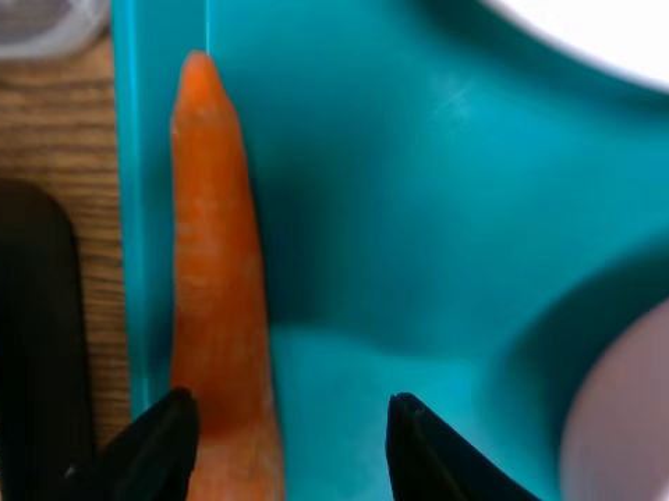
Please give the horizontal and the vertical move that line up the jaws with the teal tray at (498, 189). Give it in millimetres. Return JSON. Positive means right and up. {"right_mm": 47, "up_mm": 40}
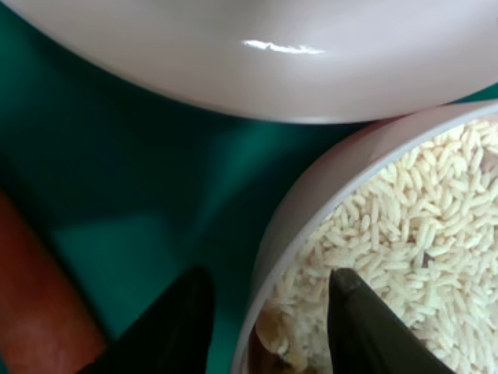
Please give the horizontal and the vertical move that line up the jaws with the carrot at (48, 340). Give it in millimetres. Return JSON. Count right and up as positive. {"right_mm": -50, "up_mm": -15}
